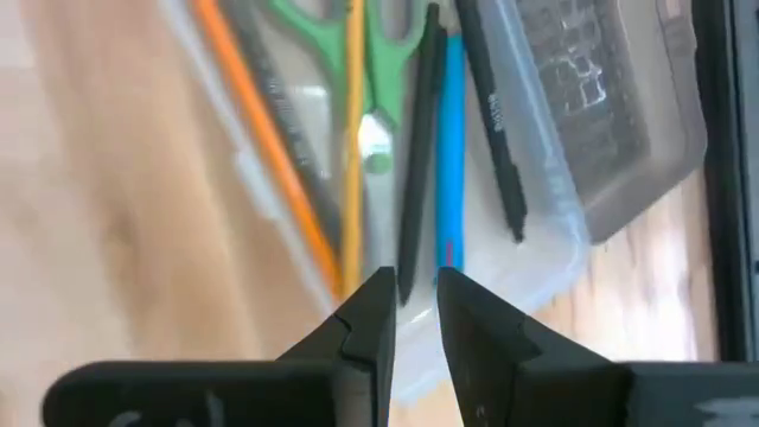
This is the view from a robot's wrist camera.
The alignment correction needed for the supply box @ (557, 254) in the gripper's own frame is 0.08m to the right and 0.03m down.
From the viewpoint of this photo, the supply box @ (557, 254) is 0.20m away.
